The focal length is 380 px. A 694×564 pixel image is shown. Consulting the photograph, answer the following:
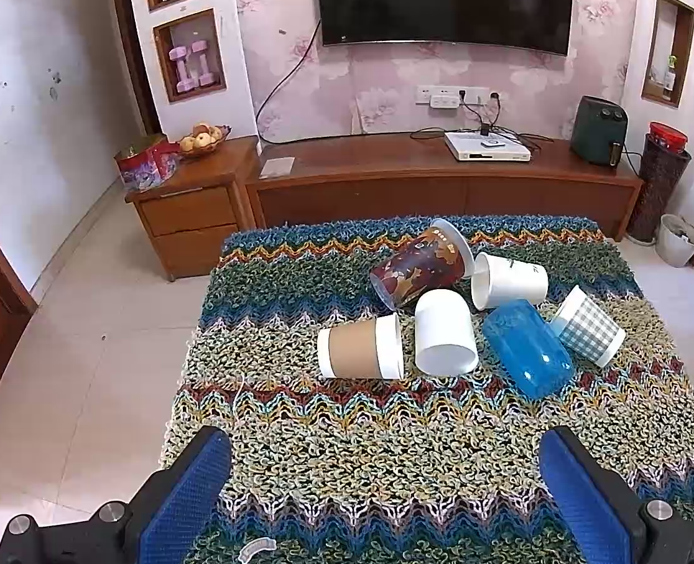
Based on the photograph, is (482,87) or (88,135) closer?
(482,87)

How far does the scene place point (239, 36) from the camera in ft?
4.27

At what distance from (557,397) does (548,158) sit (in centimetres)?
144.8

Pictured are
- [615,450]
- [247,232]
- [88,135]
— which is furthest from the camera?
[88,135]

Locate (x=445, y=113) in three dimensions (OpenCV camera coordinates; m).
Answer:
(0.438, -0.794, 1.619)

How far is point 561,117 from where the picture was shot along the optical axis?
1.56 meters

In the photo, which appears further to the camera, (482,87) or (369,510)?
(482,87)

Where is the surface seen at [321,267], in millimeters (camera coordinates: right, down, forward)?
(-38, -21, 560)

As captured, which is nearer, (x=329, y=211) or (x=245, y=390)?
(x=245, y=390)

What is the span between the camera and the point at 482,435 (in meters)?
0.35

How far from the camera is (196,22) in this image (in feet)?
4.12

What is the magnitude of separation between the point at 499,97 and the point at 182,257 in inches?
62.41

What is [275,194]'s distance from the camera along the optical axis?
1.48 metres

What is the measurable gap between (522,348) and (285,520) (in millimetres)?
295

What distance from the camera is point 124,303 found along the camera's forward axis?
154.7 centimetres

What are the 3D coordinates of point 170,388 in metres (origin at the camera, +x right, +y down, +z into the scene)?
(-0.622, 0.353, 1.199)

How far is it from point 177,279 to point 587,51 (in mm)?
2187

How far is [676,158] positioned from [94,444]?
265.8cm

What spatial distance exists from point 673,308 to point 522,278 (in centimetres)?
147.6

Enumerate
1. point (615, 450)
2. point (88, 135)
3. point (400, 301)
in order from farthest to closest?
point (88, 135)
point (400, 301)
point (615, 450)

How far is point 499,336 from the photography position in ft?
1.26

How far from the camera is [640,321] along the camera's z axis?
0.42 meters

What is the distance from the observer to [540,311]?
1.496 feet
